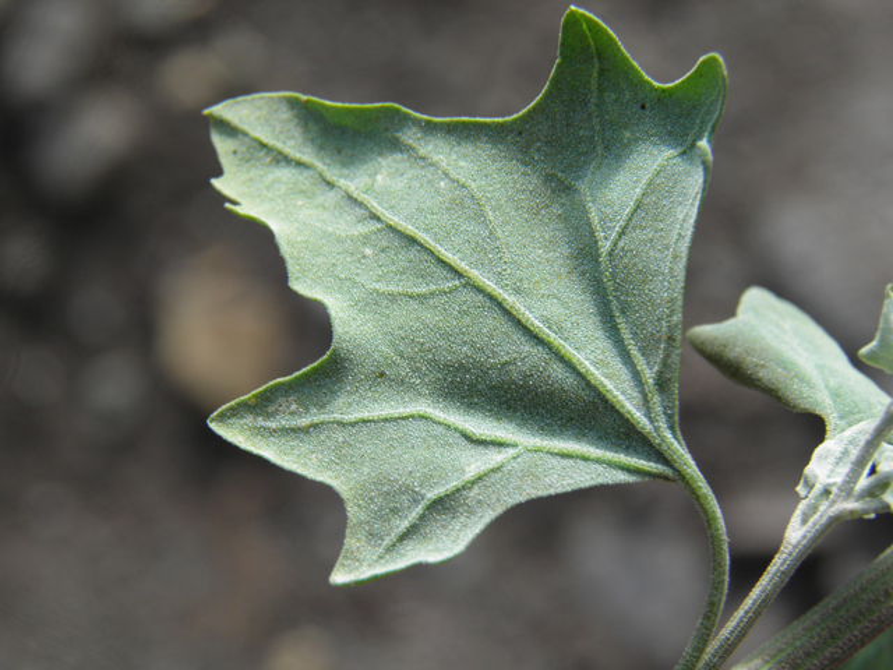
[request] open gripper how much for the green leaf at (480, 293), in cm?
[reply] 3.6
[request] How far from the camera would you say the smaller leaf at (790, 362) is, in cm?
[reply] 6.0
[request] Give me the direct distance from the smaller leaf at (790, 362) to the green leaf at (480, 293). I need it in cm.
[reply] 2.1
